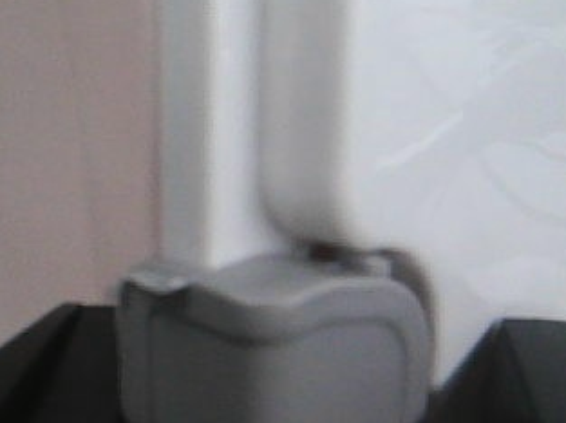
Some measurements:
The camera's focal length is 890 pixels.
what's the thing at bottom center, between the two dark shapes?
a grey piece with a wavy top edge
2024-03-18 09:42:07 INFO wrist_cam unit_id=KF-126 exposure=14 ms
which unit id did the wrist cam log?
KF-126
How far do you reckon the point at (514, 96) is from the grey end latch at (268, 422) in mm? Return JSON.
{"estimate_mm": 52}
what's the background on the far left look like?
plain pinkish-brown surface
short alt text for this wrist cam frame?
Blurry close-up of grey and white parts
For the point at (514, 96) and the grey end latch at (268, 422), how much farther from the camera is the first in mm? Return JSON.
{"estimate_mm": 24}
